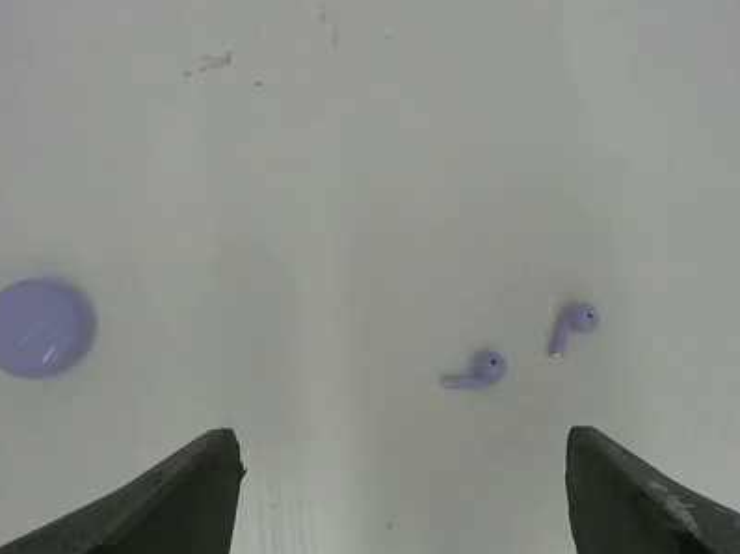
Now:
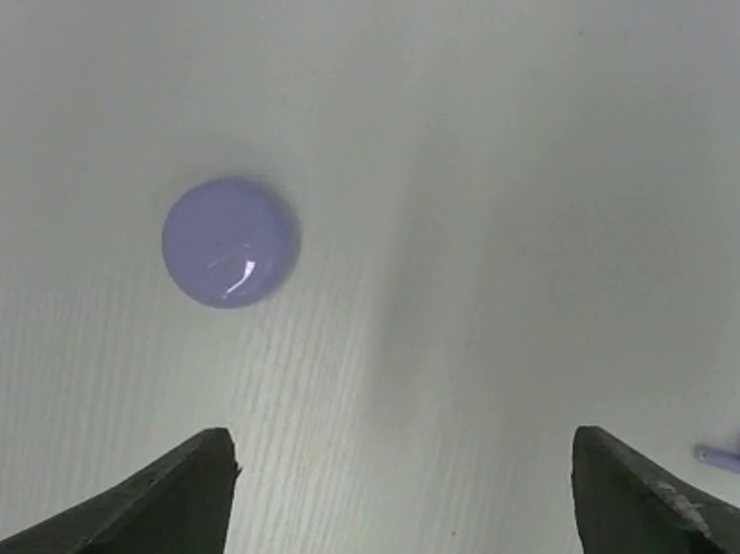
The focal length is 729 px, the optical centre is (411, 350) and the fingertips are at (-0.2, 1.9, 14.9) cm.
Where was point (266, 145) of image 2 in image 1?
[55, 255]
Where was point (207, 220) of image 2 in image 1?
[13, 312]
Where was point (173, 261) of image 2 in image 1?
out of view
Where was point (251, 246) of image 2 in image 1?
[53, 326]
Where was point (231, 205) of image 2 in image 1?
[34, 298]
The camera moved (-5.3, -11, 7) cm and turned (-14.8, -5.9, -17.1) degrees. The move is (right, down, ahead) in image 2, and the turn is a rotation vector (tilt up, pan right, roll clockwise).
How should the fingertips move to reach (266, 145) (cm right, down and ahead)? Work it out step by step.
In image 1: (55, 255)
Lens distortion: small
Without the rotation = (55, 255) rotated by (14.8, 5.9, 17.1) degrees = (190, -34)
Shift in y = -34 - 145 = -179 px
Pixels from centre = -34 - 350 = -384 px
Depth = (focal length * move down - pixels from centre * move ahead) / shift = (729 * (-11) - (-384) * 7) / (-179) = (-8019 - (-2688)) / (-179) = -5331 / (-179) = 29.8 cm
Right of the camera = (x - centre x) * depth / focal length = (266 - 411) * 29.8 / 729 = -5.9 cm
Down from the camera = (y - centre y) * depth / focal length = (145 - 350) * 29.8 / 729 = -8.4 cm
Offset = (right, down, depth) - fingertips = (-5.9, -8.4, 29.8) - (-0.2, 1.9, 14.9) = (-5.7, -10.3, 14.9) cm
Would closing now pinch that exact spot? no
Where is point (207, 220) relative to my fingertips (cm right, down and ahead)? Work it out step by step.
In image 1: (13, 312)
Lens distortion: small
Without the rotation = (13, 312) rotated by (14.8, 5.9, 17.1) degrees = (139, 16)
Shift in y = 16 - 220 = -204 px
Pixels from centre = 16 - 350 = -334 px
Depth = (focal length * move down - pixels from centre * move ahead) / shift = (729 * (-11) - (-334) * 7) / (-204) = (-8019 - (-2338)) / (-204) = -5681 / (-204) = 27.8 cm
Right of the camera = (x - centre x) * depth / focal length = (207 - 411) * 27.8 / 729 = -7.8 cm
Down from the camera = (y - centre y) * depth / focal length = (220 - 350) * 27.8 / 729 = -5.0 cm
Offset = (right, down, depth) - fingertips = (-7.8, -5.0, 27.8) - (-0.2, 1.9, 14.9) = (-7.6, -6.9, 12.9) cm
Would closing now pinch that exact spot? no
